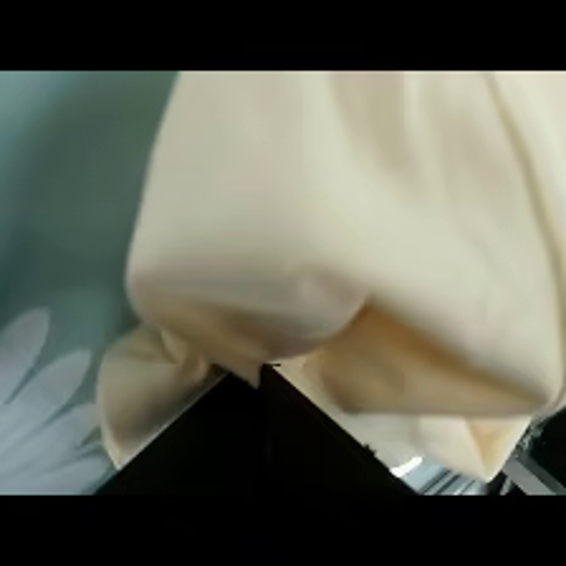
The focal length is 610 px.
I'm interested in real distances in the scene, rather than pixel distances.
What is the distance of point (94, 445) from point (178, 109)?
103mm

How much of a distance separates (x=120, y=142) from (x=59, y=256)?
0.03 m

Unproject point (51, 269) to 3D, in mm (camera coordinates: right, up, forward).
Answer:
(-53, 6, 152)

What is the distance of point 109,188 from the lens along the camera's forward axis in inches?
6.11

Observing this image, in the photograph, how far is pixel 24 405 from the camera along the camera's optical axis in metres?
0.16

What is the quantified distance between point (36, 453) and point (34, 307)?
4.6cm

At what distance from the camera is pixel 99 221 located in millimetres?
157

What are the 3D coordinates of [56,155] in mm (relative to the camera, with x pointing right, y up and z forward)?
(-48, 32, 142)

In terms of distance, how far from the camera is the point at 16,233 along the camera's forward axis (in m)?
0.14

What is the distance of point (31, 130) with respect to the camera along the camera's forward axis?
0.14 m

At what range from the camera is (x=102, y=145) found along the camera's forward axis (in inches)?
5.87

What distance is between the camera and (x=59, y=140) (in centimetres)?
14.1

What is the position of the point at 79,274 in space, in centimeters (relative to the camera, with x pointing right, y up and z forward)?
(-4.8, 0.5, 15.9)

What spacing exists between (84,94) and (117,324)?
0.211 feet

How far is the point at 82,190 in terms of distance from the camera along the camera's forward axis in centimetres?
15.0

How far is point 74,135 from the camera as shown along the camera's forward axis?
0.469 feet

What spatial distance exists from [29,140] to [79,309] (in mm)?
47
